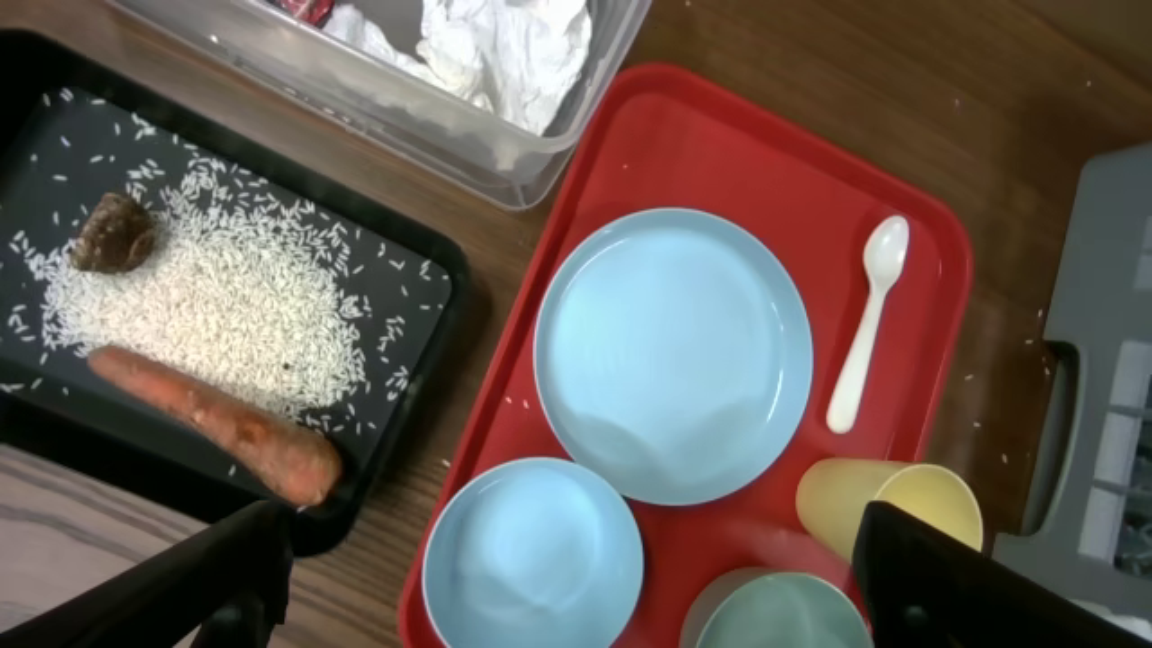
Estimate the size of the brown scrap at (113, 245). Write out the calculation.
Physical size ~ 4.0 cm
Endpoints: (97, 272), (139, 204)
Size in pixels = sqrt((139 - 97)**2 + (272 - 204)**2) = 80 px
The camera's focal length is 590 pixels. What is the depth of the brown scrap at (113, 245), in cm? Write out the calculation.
Distance from the camera = focal length * physical size / size in pixels = 590 * 4.0 / 80 = 29.5 cm
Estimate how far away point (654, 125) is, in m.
0.391
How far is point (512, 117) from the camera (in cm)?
35.8
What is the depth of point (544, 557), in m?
0.354
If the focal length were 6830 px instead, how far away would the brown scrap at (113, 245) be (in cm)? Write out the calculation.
Distance from the camera = focal length * physical size / size in pixels = 6830 * 4.0 / 80 = 341.5 cm
